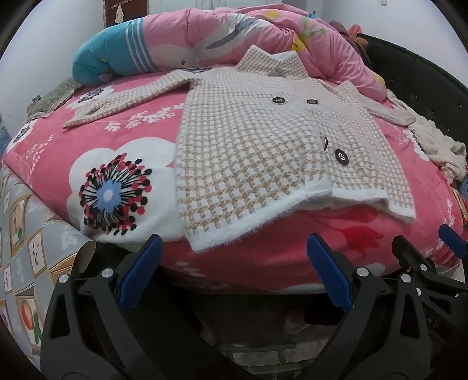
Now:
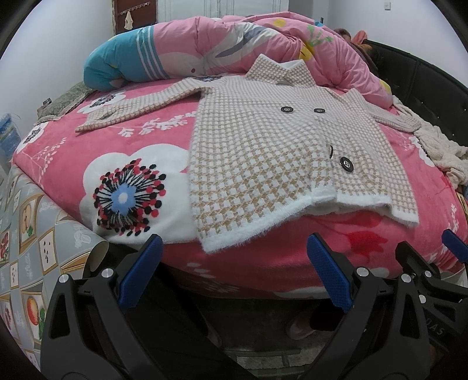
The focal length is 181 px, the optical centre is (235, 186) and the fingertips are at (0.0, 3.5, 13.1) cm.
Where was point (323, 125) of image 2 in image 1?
[317, 116]
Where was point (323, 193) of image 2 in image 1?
[318, 187]
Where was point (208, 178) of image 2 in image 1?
[196, 173]
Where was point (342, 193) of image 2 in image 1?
[338, 188]
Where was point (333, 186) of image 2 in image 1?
[328, 179]
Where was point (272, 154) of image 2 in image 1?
[263, 146]
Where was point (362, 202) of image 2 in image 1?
[358, 197]
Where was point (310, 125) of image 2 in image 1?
[303, 116]
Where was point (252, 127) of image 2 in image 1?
[242, 118]
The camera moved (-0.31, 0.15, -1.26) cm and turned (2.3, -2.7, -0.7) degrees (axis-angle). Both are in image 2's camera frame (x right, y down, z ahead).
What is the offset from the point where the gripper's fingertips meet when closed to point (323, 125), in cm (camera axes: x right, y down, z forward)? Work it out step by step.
In image 1: (317, 116)
Lens distortion: too large to triangulate
Depth ~ 28.9 cm
Right of the camera ~ 16.2 cm
Down from the camera ~ -11.2 cm
Offset = (right, down, depth) - fingertips = (16.2, -11.2, 28.9) - (0.0, 3.5, 13.1) = (16.2, -14.7, 15.8) cm
Is that point where the fingertips would close? no
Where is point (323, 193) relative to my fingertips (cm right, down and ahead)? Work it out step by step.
In image 1: (318, 187)
Lens distortion: small
With the camera's turn undone = (318, 187) rotated by (-2.3, 2.7, 0.7) degrees = (329, 195)
Disparity in x = 329 - 323 = 6 px, too small to triangulate
Depth ~ 17.9 cm
Right of the camera ~ 9.5 cm
Down from the camera ~ 0.8 cm
Offset = (right, down, depth) - fingertips = (9.5, 0.8, 17.9) - (0.0, 3.5, 13.1) = (9.5, -2.7, 4.8) cm
Is that point where the fingertips would close? no
